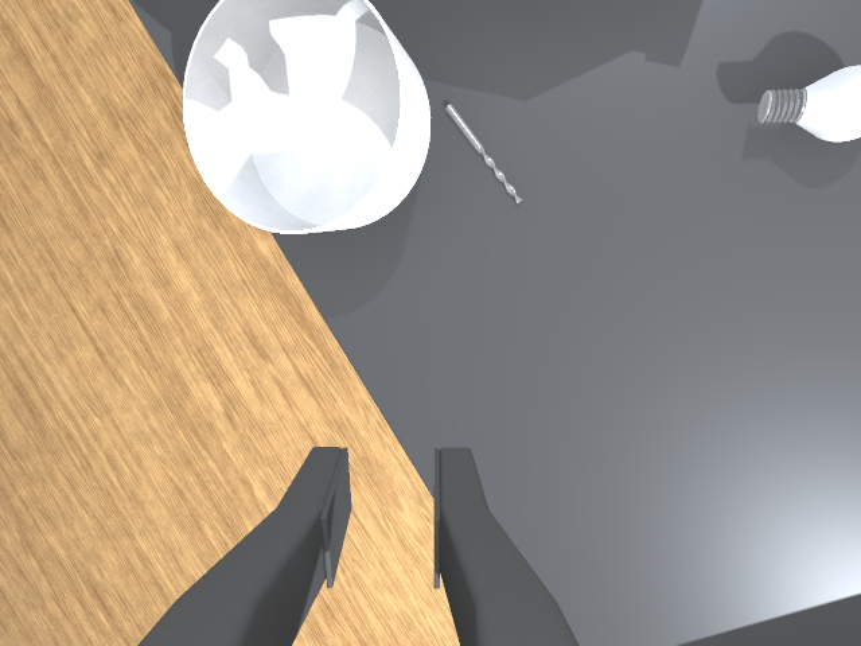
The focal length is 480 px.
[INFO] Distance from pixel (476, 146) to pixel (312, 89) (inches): 3.5 inches
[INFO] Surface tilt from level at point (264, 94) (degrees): 0°
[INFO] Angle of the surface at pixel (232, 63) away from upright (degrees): 3°
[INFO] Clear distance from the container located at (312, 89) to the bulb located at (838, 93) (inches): 5.3 inches
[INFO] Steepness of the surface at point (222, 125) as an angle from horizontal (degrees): 87°
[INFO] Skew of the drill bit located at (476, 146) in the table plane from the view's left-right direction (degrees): 52°
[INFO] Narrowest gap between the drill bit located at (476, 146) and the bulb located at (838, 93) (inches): 3.8 inches
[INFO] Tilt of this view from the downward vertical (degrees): 19°
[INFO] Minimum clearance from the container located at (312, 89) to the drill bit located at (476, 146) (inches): 0.3 inches
